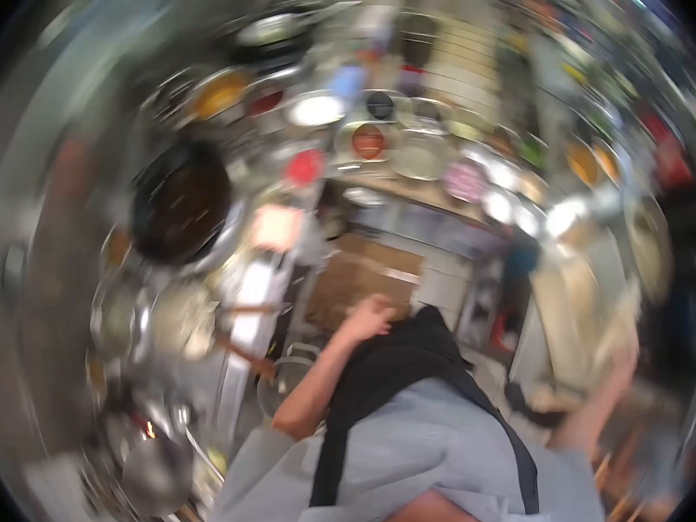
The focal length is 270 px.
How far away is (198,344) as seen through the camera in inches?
27.76

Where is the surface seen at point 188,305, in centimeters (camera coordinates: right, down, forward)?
(-51.5, 14.3, 74.5)

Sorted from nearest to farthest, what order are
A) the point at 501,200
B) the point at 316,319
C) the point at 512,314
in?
the point at 501,200, the point at 512,314, the point at 316,319

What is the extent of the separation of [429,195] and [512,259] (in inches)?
19.08

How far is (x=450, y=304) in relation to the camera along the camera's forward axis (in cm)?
135.7

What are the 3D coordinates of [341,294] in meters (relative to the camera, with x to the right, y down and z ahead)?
(-0.035, 0.181, 1.453)

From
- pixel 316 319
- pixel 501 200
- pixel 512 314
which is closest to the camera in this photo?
pixel 501 200

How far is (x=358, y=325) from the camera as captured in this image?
506 mm

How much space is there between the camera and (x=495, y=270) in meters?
1.094

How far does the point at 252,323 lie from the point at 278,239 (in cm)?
26.3

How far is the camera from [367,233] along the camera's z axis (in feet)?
4.946

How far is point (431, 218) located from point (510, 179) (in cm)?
57.1

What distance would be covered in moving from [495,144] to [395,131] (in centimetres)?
35.4

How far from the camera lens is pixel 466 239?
1.193 meters

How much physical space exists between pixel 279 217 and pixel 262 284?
21.2 cm

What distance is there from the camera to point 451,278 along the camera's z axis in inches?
53.48

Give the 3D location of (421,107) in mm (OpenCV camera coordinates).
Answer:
(247, -513, 764)

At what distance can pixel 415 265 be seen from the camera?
59.16 inches

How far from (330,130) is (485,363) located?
138.2 cm

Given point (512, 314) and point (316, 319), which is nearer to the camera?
point (512, 314)

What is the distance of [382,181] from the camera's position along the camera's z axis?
815mm
